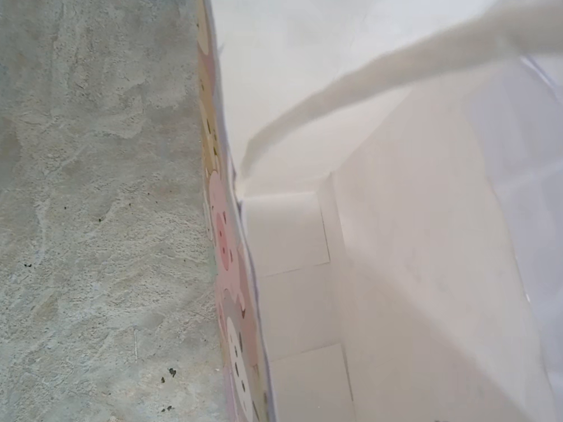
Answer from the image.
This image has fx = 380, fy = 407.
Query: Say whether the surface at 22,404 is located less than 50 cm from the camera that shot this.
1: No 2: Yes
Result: 2
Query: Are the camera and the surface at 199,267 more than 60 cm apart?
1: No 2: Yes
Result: 1
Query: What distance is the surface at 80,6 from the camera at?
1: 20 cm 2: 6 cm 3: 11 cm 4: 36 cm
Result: 4
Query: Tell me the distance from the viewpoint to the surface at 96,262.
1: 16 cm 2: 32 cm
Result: 2
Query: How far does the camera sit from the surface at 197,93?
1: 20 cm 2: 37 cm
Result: 2
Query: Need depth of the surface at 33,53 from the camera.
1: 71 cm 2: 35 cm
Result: 2
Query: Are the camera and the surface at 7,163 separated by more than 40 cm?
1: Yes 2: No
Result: 2
